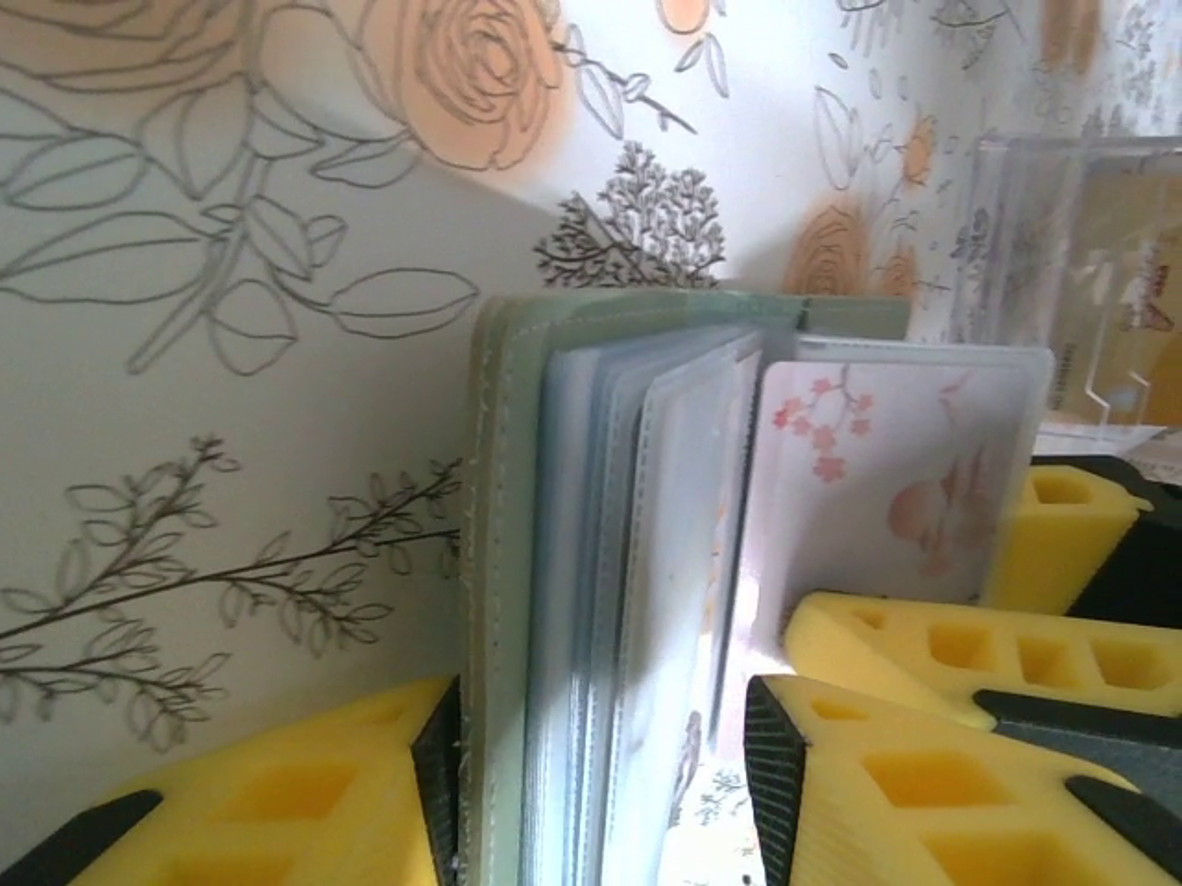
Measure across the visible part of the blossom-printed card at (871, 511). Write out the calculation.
Actual size ≈ 4.9 cm
Edge pixels: (749, 509), (1002, 514)
Apparent size = sqrt((1002 - 749)^2 + (514 - 509)^2) = 253 px
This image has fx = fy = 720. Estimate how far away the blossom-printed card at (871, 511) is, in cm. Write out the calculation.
Depth = focal length * actual size / apparent size = 720 * 4.9 / 253 = 13.9 cm
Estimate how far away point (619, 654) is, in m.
0.097
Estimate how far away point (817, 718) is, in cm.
7.4
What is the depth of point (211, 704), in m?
0.082
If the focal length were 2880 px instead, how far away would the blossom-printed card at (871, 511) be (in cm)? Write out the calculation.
Depth = focal length * actual size / apparent size = 2880 * 4.9 / 253 = 55.8 cm
